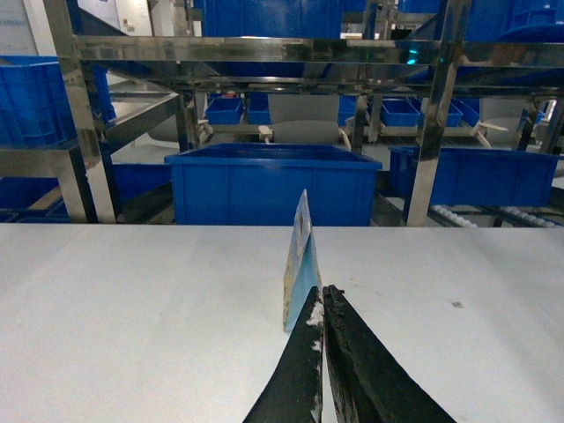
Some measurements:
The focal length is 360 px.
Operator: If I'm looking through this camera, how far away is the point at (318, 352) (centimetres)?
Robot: 7 cm
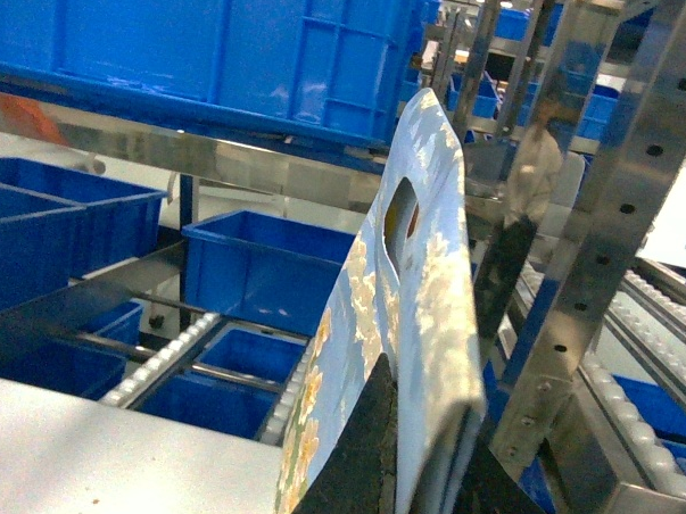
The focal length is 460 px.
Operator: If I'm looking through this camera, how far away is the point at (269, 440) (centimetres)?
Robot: 62 cm
